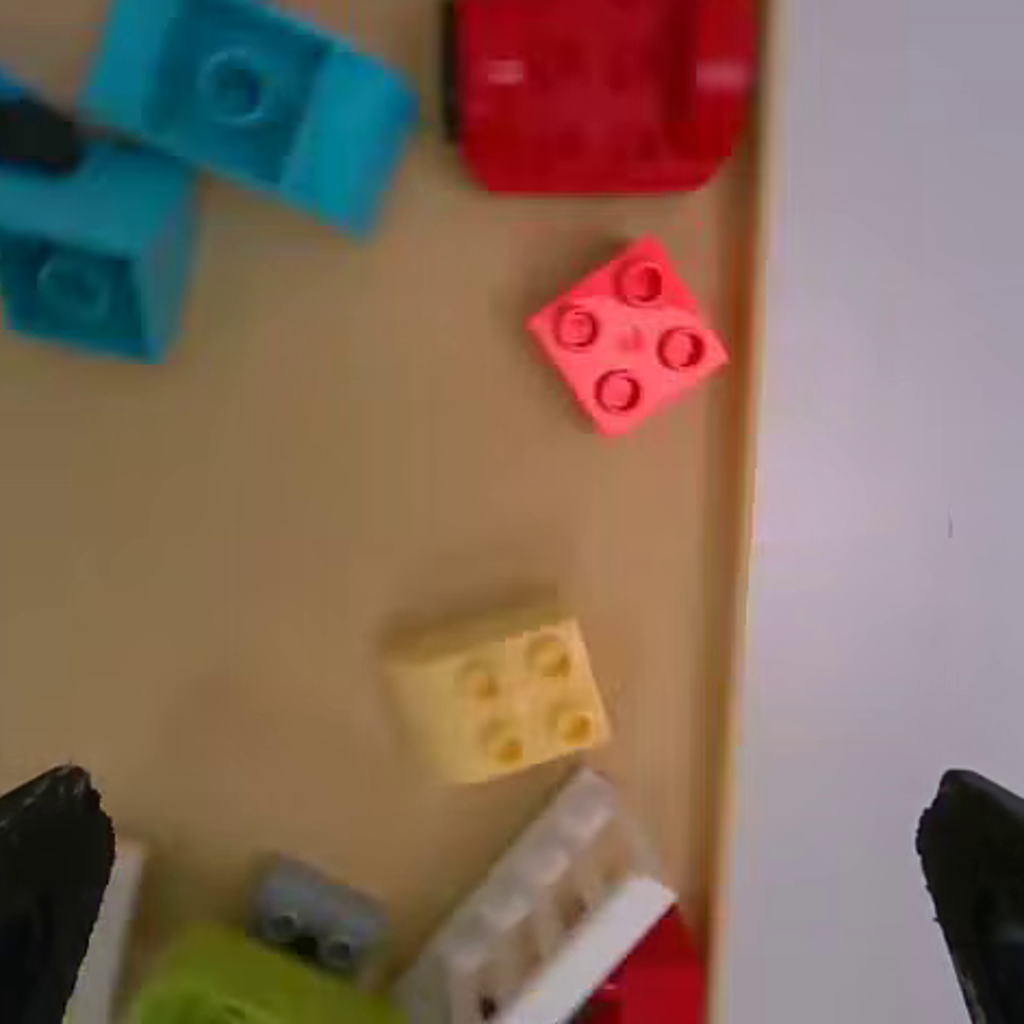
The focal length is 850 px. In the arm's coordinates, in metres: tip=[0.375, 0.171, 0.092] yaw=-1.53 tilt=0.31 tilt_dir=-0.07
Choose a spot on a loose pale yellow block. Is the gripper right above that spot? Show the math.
Loose pale yellow block: pixel (502, 693)
Going straight down, the gripper lands at: (492, 582)
Error right in the image ≈ 0.002 m
Error up in the image ≈ -0.022 m
Image right, in the arm's axes = (cos(yaw), sin(yaw)) = (cos(-1.53), sin(-1.53)) = (0.041, -0.999)
Image up, in the arm's axes = (-sin(yaw), cos(yaw)) = (0.999, 0.041)
Move = error right × image right + error up × image up = 0.002 × (0.041, -0.999) + (-0.022) × (0.999, 0.041) = (-0.022, -0.003) m
Goal = tip + move = (0.375, 0.171) + (-0.022, -0.003) = (0.353, 0.168) m
Length of the move = √((-0.022)² + (-0.003)²) = 0.022 m
Lined up (within 0.02 m)? 0.022 ≥ 0.02, so no
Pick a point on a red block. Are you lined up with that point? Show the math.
Red block: pixel (632, 335)
Going straight down, the gripper lands at: (492, 582)
Error right in the image ≈ 0.029 m
Error up in the image ≈ 0.059 m
Image right, in the arm's axes = (cos(yaw), sin(yaw)) = (cos(-1.53), sin(-1.53)) = (0.041, -0.999)
Image up, in the arm's axes = (-sin(yaw), cos(yaw)) = (0.999, 0.041)
Move = error right × image right + error up × image up = 0.029 × (0.041, -0.999) + 0.059 × (0.999, 0.041) = (0.060, -0.027) m
Goal = tip + move = (0.375, 0.171) + (0.060, -0.027) = (0.435, 0.144) m
Length of the move = √(0.060² + (-0.027)²) = 0.066 m
Lined up (within 0.02 m)? 0.066 ≥ 0.02, so no
